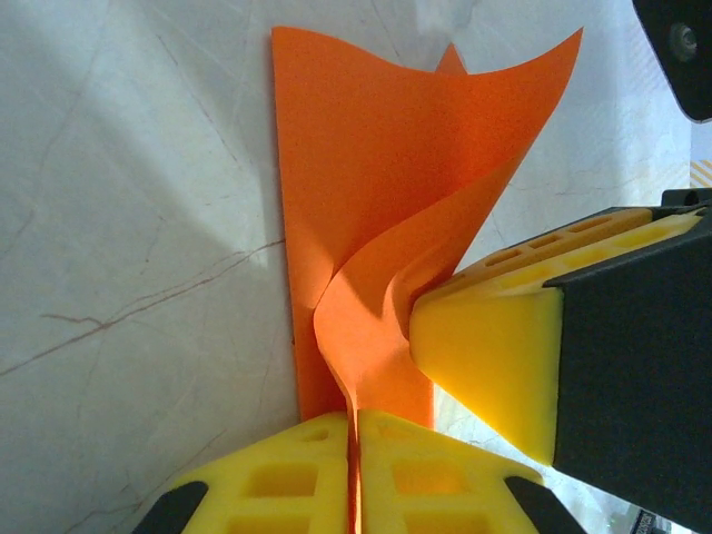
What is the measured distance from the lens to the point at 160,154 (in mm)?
67

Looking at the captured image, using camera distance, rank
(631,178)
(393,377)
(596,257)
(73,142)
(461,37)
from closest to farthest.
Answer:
(73,142), (596,257), (393,377), (461,37), (631,178)

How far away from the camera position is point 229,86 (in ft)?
0.247

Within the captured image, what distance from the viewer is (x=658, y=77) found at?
0.324 metres

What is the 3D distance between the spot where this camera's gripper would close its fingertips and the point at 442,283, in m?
0.043

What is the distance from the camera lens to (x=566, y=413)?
0.261ft

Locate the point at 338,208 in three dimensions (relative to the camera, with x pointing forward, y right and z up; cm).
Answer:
(9.2, -0.2, 1.3)

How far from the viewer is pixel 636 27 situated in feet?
0.895

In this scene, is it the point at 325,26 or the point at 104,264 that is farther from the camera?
the point at 325,26

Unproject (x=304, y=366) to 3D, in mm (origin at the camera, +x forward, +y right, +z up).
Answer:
(89, -9, -20)

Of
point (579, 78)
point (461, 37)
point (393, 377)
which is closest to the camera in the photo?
point (393, 377)

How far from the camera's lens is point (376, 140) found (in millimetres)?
98

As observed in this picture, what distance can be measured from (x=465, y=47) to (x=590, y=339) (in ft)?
0.311

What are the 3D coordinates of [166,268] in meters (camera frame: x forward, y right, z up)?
(0.069, -0.029, 0.000)

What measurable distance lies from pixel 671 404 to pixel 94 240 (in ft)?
0.319

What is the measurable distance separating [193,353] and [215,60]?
0.049 m

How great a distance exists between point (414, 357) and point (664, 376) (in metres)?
0.051

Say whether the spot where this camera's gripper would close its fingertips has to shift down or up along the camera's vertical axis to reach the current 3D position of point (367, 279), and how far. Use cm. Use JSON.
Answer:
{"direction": "up", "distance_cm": 3.3}

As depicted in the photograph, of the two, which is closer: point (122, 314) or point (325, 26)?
point (122, 314)

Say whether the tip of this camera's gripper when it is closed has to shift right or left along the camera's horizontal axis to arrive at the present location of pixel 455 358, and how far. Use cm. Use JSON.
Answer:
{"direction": "right", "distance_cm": 2.3}

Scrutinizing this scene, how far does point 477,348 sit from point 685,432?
0.123 feet

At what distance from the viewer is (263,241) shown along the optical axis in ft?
0.268

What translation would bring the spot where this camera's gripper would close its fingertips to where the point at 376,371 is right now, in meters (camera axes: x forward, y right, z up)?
(0.009, 0.005, 0.011)

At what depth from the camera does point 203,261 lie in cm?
7.3

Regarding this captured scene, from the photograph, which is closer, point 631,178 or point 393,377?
point 393,377

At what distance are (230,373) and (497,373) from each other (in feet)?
0.171

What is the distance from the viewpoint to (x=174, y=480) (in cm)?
7.2
